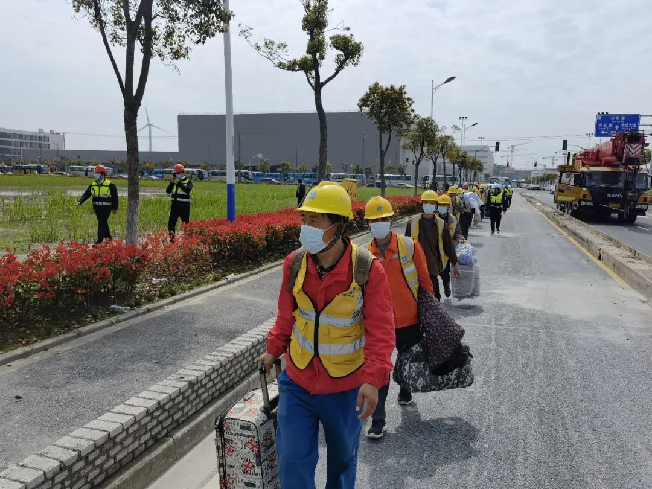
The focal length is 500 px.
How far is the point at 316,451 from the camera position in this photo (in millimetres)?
2361

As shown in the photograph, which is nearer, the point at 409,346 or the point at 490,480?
the point at 490,480

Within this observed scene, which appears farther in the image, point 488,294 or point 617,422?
point 488,294

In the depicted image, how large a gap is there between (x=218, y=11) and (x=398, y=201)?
47.0 feet

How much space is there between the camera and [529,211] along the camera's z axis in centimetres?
3048

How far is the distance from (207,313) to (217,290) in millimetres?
1413

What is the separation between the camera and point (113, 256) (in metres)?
6.02

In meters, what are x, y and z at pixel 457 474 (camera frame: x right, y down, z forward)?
(0.84, 1.47, 3.20)

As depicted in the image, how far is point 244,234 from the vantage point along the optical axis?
911 cm

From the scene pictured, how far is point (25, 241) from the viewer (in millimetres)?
11359

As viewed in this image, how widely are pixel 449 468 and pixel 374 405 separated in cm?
142

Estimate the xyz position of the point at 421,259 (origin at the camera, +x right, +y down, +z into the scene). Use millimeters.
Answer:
(733, 119, 3850)

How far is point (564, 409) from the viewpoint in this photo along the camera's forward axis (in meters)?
4.11

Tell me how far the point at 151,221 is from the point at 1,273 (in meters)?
10.5

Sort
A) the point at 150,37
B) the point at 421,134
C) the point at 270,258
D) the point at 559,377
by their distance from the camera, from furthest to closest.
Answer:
the point at 421,134, the point at 270,258, the point at 150,37, the point at 559,377

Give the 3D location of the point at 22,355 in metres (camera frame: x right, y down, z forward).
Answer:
(-2.75, 1.01, 4.53)

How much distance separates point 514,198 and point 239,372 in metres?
51.2

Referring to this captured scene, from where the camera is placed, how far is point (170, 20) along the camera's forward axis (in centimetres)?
866

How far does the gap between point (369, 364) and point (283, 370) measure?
0.51 metres

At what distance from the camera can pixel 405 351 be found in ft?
12.7

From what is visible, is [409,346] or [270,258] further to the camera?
[270,258]

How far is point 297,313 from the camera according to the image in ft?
8.30

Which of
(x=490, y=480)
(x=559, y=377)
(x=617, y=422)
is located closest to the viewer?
(x=490, y=480)
